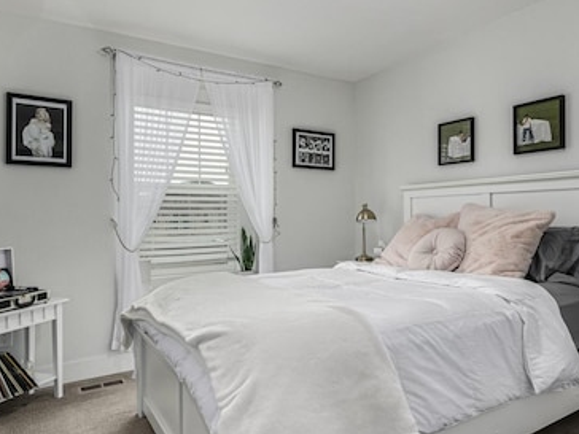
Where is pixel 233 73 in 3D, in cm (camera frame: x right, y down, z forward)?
(-46, -121, 389)

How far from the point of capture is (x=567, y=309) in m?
2.21

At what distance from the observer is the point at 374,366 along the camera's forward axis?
145 centimetres

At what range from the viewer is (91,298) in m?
3.42

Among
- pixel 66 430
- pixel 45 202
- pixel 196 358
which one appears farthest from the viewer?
pixel 45 202

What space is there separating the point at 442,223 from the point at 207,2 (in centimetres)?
216

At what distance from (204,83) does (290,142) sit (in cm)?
91

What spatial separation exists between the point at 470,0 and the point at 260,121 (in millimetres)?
1936

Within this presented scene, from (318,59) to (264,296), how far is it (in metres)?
2.66

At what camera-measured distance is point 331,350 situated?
1424 millimetres

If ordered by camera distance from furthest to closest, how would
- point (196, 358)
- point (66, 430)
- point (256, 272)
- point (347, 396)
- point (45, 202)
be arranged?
1. point (256, 272)
2. point (45, 202)
3. point (66, 430)
4. point (196, 358)
5. point (347, 396)

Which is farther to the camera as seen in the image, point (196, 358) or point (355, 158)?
point (355, 158)

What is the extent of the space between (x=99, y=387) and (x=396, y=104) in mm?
3268

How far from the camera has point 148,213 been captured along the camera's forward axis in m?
3.55

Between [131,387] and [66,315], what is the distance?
690mm

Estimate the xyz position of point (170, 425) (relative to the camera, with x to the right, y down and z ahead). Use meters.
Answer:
(-0.52, 0.94, 2.10)

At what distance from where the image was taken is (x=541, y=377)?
1.86 m

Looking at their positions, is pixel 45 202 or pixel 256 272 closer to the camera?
pixel 45 202

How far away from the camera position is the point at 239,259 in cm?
398

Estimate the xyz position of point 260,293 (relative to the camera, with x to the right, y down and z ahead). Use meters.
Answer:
(-0.12, 0.35, 2.06)

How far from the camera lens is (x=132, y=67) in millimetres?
3522

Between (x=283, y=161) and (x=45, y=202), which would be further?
(x=283, y=161)

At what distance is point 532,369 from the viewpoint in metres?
1.86
